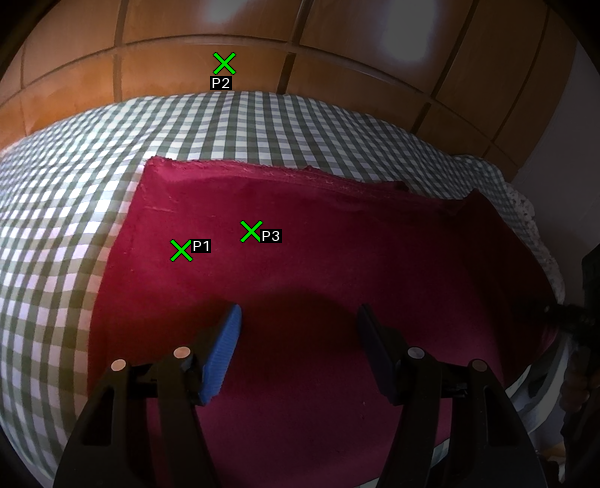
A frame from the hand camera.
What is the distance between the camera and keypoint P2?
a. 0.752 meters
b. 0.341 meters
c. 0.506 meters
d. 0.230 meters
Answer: b
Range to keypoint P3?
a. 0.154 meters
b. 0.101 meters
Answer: a
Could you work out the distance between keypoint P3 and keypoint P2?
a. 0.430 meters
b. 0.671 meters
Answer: a
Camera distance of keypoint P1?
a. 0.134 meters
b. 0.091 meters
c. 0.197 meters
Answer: a
